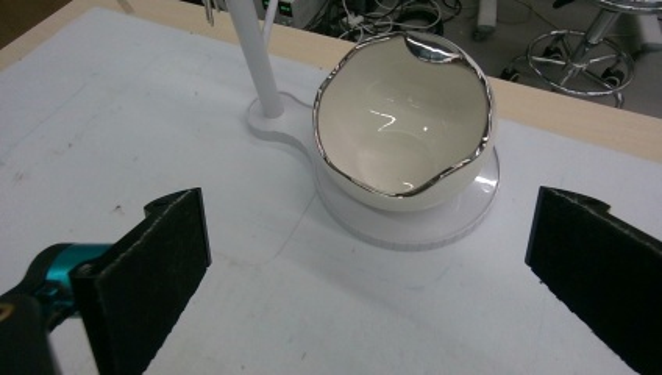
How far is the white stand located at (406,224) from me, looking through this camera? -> ~275 millimeters
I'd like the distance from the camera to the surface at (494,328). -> ~244 millimeters
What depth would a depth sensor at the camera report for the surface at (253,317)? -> ~260 millimeters
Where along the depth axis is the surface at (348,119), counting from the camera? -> ~289 millimeters
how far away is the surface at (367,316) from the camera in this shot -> ~255 millimeters
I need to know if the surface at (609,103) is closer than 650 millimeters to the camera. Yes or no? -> no
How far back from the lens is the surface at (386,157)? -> ~306 millimeters
